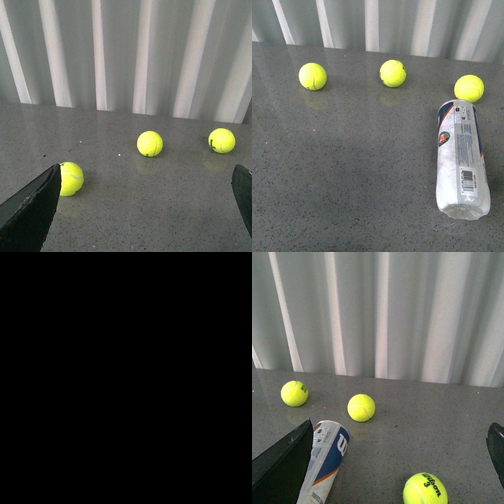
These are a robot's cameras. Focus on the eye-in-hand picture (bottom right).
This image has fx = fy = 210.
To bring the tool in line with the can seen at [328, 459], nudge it left.
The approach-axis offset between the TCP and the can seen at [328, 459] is 0.16 metres.
